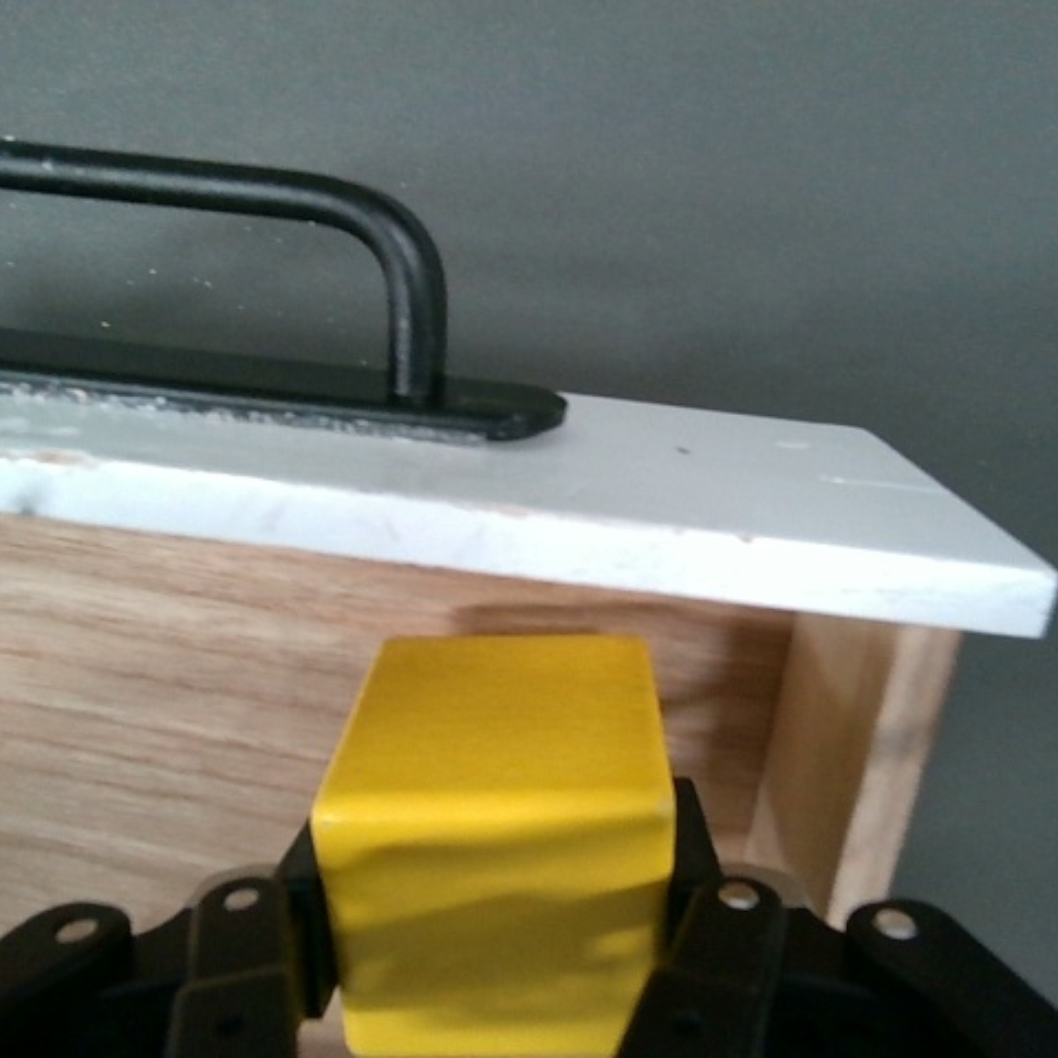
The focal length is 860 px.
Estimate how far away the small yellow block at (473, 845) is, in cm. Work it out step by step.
True size ≈ 4.7 cm
Opposite edges: (316, 849), (671, 842)
Size in pixels = √((671 − 316)² + (849 − 842)²) = 355 px
Depth = focal length × true size ÷ size in pixels = 860 × 4.7 ÷ 355 = 11.4 cm
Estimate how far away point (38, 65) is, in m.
0.246
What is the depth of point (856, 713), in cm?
13.6
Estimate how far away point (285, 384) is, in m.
0.123
